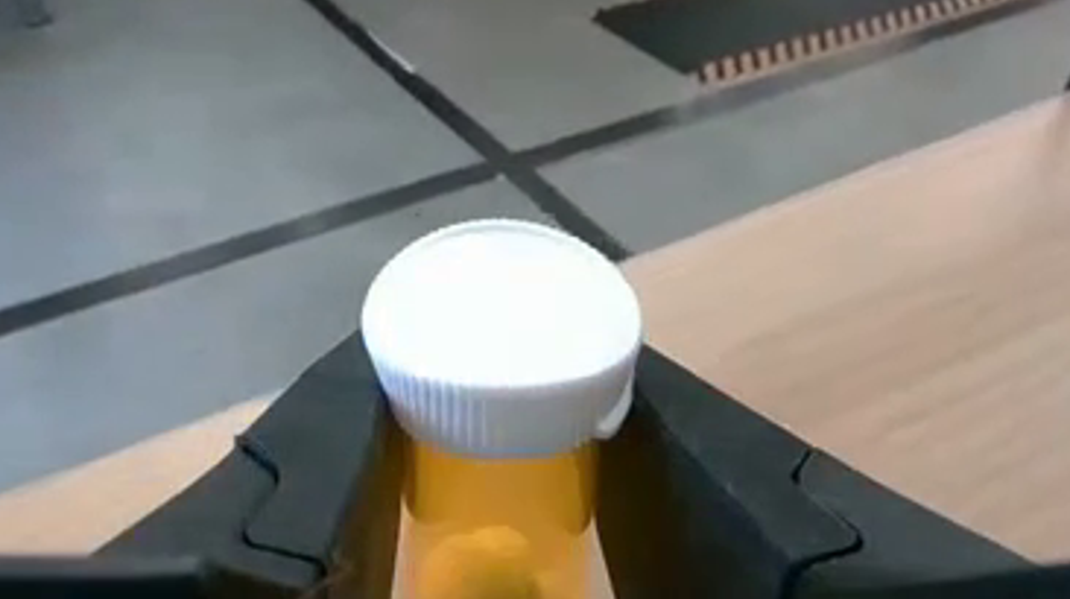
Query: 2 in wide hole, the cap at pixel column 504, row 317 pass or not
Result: yes
